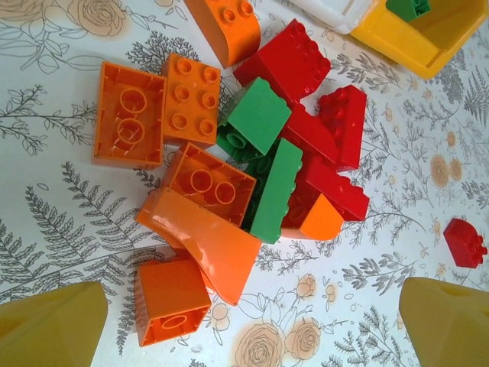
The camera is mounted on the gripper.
Prompt: with the gripper stationary, does the orange plastic cube near column 194, row 82 need to move left to line up with it? Answer yes or no.
Response: no

Prompt: Out of the green brick near column 257, row 114 and the orange curved brick near column 228, row 22, which is farther from where the gripper's fingertips are?
Response: the orange curved brick

Prompt: Ignoring horizontal offset, is the orange curved brick near column 228, row 22 down or up from the orange plastic cube near column 194, row 82 in the frame?
Response: up

